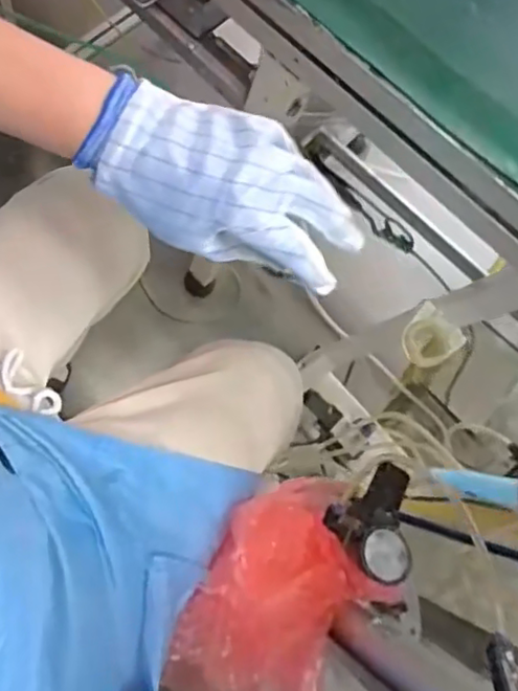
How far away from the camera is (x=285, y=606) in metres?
0.56

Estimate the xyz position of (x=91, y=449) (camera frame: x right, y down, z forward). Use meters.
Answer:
(-0.139, 0.076, 0.522)

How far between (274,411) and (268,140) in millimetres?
377

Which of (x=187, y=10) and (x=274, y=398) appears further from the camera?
(x=274, y=398)

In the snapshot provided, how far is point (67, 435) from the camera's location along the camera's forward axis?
0.51 metres

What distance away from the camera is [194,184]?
0.31 m

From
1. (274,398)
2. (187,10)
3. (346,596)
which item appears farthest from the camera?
(274,398)

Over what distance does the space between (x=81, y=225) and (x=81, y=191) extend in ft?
0.14

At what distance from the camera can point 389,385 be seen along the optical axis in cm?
114.1

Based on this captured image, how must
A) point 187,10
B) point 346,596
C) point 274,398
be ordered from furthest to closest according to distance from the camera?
point 274,398, point 346,596, point 187,10

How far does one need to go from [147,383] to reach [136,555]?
184mm

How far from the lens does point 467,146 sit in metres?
0.40

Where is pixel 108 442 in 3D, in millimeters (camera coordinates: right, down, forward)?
(-131, 72, 542)

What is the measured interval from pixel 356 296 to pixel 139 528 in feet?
2.18

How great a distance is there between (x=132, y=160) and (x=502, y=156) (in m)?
0.24

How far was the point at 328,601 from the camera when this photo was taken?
579 millimetres

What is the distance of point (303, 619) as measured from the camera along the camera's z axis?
565 millimetres

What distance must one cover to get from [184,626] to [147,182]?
16.37 inches

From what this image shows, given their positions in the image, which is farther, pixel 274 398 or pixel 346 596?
pixel 274 398

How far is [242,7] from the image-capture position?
44.1cm

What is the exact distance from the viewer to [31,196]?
59.9 centimetres

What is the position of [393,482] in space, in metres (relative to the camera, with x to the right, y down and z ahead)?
(0.112, 0.106, 0.627)
